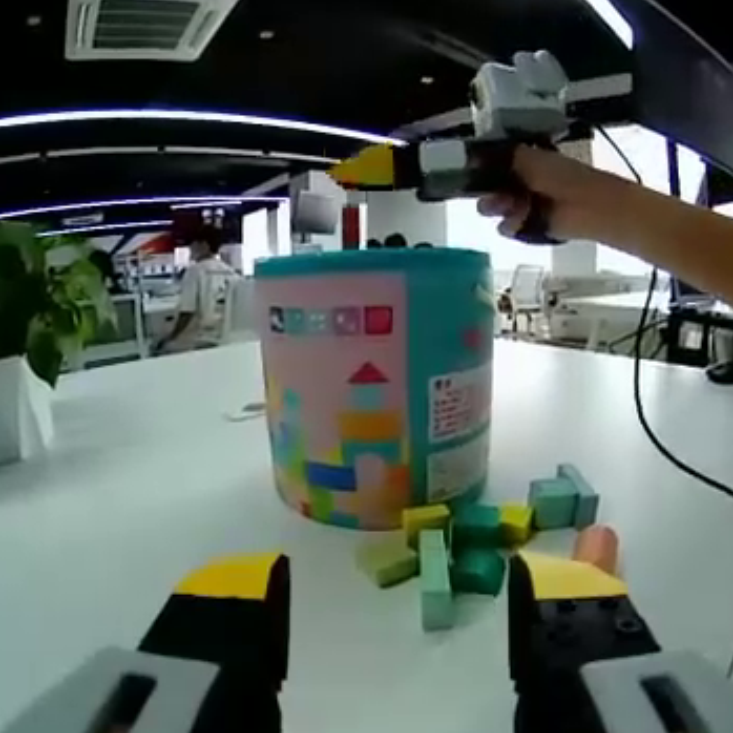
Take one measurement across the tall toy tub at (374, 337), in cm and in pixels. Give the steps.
Real size ≈ 17.0 cm
Edges: (268, 396), (490, 381)
Size in the image = √((490 − 268)² + (396 − 381)²) = 223 px
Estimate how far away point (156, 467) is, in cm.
42.1
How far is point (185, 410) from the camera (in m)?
0.613
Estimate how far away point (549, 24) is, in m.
2.547
